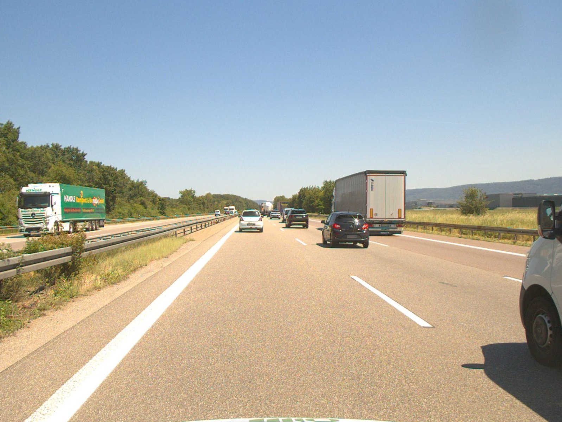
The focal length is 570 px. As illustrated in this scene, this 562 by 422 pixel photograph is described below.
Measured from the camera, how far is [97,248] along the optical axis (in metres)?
14.4

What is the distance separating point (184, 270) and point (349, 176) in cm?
2978

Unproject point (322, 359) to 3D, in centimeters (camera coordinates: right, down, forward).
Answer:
(44, 147, 592)

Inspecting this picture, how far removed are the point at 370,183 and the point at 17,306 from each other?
29.1 metres

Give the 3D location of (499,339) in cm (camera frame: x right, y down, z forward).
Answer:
(266, 149, 700)

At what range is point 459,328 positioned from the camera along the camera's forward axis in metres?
7.65

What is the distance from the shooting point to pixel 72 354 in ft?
19.4

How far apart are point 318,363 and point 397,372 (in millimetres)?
809

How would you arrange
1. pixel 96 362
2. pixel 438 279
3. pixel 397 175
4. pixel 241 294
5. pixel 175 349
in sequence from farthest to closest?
pixel 397 175 > pixel 438 279 > pixel 241 294 > pixel 175 349 > pixel 96 362

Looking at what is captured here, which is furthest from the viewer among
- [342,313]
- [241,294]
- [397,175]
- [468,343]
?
[397,175]

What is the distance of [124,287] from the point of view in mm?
11344

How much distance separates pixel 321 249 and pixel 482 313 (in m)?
14.3

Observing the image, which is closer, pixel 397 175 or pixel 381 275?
pixel 381 275

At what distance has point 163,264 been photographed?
16.3 m

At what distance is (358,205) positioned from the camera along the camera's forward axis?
39.2 m

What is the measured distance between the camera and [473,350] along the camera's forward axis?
6428 mm

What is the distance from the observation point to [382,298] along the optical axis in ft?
33.1

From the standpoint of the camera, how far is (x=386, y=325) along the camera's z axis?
7.75 metres

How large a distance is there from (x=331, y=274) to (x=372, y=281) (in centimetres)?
148

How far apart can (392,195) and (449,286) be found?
23.9m

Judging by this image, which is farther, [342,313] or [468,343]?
[342,313]

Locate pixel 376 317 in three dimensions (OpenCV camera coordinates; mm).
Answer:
(1384, 1470, 8293)

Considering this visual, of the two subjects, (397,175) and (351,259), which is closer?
(351,259)
